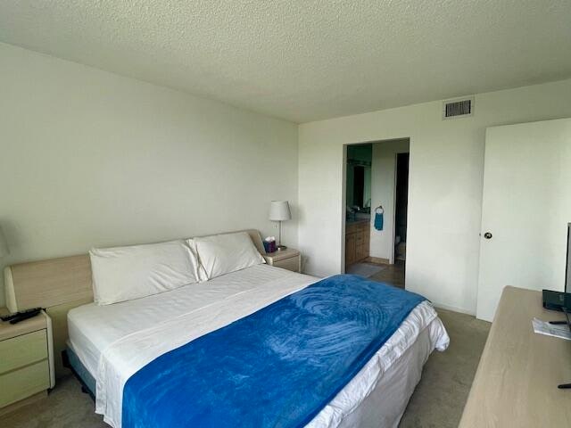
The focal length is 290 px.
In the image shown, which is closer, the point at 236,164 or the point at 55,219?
the point at 55,219

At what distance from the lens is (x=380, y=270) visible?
5020 mm

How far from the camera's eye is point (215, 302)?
2.20m

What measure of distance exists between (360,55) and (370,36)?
0.28 meters

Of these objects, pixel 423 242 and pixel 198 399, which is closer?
pixel 198 399

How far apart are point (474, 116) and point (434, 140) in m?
0.45

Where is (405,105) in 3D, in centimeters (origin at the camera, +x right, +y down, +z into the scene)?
(149, -134, 353)

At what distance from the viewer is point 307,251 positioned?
468 centimetres

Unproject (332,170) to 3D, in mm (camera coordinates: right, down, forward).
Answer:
(703, -650, 4285)

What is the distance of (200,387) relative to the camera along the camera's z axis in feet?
4.02

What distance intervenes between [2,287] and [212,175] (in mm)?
2035

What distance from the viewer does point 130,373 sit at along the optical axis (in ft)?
4.56

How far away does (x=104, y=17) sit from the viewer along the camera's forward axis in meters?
1.71

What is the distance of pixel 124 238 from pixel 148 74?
1509mm

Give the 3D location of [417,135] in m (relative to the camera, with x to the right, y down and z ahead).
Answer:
(1.63, -0.97, 3.51)

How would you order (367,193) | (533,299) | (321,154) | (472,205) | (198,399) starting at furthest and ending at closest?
(367,193) > (321,154) > (472,205) > (533,299) > (198,399)

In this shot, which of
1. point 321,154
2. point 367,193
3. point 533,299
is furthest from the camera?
point 367,193

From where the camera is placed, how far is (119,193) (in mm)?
2619

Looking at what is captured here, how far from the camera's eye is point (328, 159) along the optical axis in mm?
4316

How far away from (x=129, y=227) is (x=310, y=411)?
91.8 inches

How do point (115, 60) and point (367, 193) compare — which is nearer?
point (115, 60)

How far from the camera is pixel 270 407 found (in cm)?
111

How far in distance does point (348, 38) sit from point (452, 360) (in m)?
2.66
